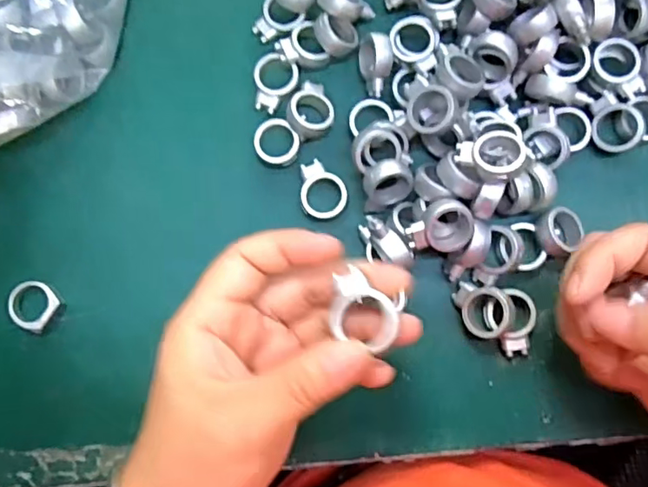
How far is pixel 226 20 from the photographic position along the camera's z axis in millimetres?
327

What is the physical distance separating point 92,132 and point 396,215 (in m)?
0.185

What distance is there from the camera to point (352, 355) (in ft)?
0.683

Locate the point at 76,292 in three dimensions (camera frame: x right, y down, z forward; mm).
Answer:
(-141, 28, 316)

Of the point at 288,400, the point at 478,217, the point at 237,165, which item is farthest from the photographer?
the point at 237,165

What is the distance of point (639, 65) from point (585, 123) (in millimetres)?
40

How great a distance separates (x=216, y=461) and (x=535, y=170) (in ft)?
0.682

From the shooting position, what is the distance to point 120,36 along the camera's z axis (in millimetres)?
323

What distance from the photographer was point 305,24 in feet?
1.017

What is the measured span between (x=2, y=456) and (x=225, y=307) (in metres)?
0.188

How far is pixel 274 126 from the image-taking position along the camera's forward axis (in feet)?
1.012

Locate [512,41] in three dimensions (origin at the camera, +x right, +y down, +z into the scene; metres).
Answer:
(0.100, -0.108, 0.285)

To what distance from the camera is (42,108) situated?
29.9 centimetres

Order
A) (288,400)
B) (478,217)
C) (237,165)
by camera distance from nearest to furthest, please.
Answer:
(288,400) → (478,217) → (237,165)

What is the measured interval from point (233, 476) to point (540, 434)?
0.175 meters

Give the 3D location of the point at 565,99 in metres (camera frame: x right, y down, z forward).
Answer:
(0.131, -0.078, 0.292)

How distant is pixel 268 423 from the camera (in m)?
0.198

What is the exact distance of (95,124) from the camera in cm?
32.2

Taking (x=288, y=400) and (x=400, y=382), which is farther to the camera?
(x=400, y=382)

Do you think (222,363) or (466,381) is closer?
(222,363)

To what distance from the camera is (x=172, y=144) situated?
0.320 metres

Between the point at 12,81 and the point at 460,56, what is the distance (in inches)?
9.38
